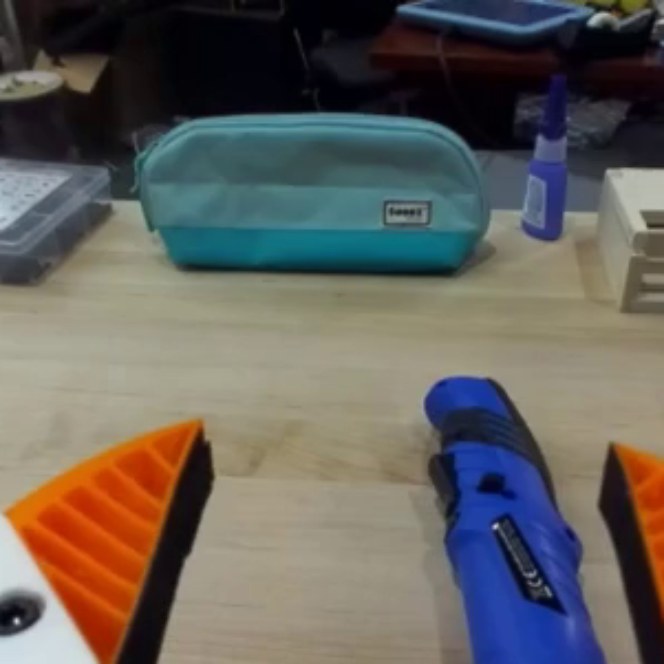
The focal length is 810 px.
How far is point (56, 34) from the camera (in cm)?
307.5
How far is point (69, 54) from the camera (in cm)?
310.5
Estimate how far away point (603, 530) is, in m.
0.379
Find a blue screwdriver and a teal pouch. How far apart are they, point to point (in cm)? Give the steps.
Blue screwdriver: pixel (517, 561), depth ≈ 31.1 cm
Teal pouch: pixel (309, 197), depth ≈ 55.7 cm
Gap across the image ≈ 22.3 cm
Depth gap = 55.7 − 31.1 = 24.6 cm
Total distance = √(gap across the image² + depth gap²) = √(22.3² + 24.6²) = 33.2 cm
